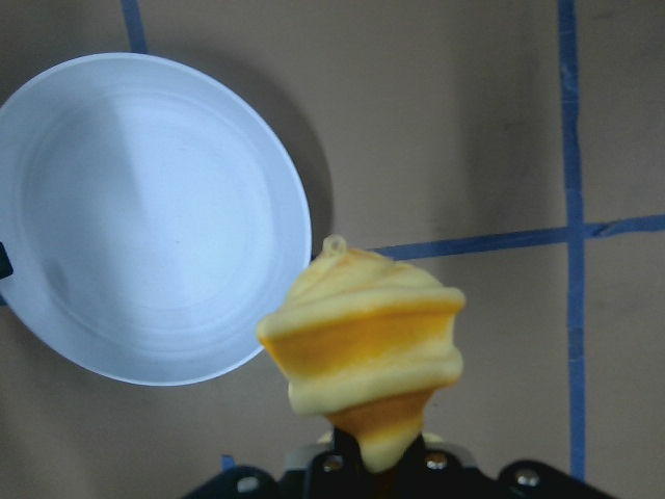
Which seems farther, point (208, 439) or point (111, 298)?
point (208, 439)

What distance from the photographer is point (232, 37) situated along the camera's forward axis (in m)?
0.279

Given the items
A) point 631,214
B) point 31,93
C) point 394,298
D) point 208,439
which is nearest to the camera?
point 394,298

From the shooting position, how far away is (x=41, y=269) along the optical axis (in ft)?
1.047

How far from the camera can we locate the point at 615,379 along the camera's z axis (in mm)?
316

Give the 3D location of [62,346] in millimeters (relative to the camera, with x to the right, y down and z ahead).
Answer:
(-176, 62, 313)

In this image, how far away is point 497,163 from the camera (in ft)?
0.937

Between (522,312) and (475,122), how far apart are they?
4.87 inches

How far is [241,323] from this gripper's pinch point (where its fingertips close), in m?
0.170

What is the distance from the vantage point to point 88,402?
0.351 metres

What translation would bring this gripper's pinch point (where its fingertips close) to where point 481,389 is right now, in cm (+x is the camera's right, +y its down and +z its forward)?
(8.7, 3.5, 16.4)

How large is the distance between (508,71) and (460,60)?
0.028 metres

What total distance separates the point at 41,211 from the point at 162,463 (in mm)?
200

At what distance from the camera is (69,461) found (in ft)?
1.198

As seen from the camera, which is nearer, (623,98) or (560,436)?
(623,98)

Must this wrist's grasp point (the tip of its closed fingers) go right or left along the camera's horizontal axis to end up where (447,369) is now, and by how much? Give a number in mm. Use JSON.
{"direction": "right", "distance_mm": 18}

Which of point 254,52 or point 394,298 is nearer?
point 394,298

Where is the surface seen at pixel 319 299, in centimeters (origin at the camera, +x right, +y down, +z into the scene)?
(-0.4, 1.3, 12.6)

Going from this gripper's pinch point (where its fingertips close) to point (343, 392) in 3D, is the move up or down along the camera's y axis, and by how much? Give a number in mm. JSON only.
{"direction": "up", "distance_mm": 21}

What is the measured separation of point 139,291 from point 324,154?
155mm

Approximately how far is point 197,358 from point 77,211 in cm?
12.3

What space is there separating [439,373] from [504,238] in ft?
0.628

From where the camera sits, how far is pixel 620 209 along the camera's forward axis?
288 mm

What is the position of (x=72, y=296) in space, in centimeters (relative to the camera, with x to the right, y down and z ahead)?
(-17.8, 3.1, 32.8)

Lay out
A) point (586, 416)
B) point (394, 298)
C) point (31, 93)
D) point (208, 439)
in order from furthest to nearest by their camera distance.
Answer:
point (208, 439) > point (586, 416) > point (31, 93) > point (394, 298)

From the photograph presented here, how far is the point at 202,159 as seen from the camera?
0.297 metres

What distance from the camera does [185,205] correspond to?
1.002ft
